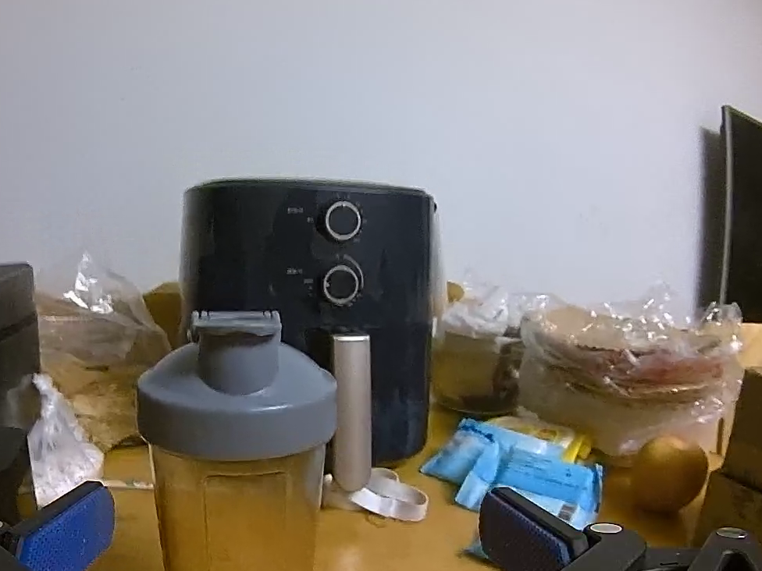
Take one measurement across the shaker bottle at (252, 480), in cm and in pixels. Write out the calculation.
True span: about 7.8 cm
Edge pixels: (154, 480), (322, 480)
Apparent span = 322 - 154 = 168 px
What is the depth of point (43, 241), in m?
0.871
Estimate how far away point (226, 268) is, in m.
0.532
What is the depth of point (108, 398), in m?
0.721
